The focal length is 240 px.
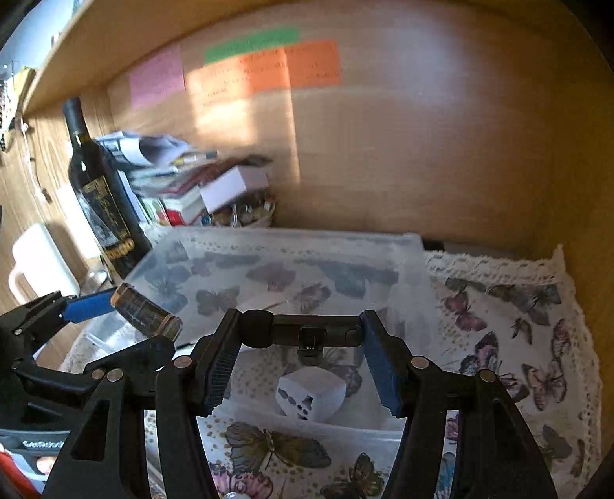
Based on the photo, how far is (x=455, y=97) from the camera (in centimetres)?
20.3

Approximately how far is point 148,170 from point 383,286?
0.338 metres

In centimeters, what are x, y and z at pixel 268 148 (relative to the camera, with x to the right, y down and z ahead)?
(-5.4, -14.3, 32.0)

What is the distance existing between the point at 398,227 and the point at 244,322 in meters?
0.285

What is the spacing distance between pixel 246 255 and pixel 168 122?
0.280m

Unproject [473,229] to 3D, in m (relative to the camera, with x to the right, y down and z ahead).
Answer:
(0.243, -0.031, 0.292)

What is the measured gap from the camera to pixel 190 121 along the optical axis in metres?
0.319

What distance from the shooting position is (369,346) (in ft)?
0.312

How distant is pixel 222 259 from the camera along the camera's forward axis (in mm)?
304

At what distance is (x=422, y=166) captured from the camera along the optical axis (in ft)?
0.889

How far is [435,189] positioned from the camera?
0.928 feet

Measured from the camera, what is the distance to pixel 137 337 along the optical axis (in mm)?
208

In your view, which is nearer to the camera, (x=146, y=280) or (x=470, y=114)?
(x=470, y=114)

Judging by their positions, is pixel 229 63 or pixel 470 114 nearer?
pixel 470 114

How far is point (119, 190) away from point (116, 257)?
0.312 ft

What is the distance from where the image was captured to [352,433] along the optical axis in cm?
13.4

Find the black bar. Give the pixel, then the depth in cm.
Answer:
(302, 333), 10.6 cm

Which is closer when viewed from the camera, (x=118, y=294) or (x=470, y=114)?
(x=118, y=294)
